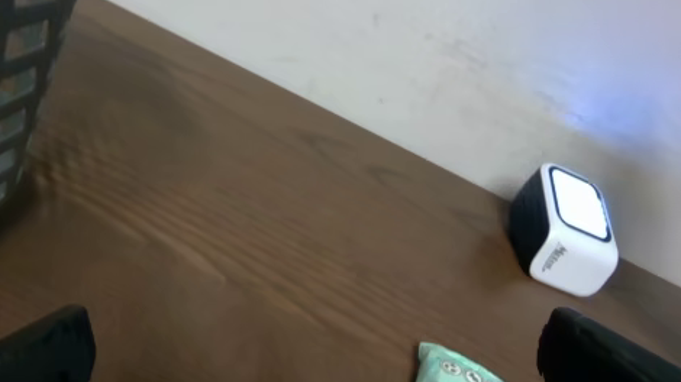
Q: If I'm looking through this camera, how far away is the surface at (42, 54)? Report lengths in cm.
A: It's roughly 18.9 centimeters from the lens.
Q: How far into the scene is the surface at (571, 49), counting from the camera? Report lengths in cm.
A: The camera is 54.2 centimeters from the surface at (571, 49).
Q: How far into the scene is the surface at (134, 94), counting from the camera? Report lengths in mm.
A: Approximately 435 millimeters.
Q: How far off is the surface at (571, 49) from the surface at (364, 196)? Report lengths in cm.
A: ~29.7 centimeters
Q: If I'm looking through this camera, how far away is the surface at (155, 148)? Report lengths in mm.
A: Maybe 389 millimeters.
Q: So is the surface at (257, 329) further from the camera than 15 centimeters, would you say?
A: Yes
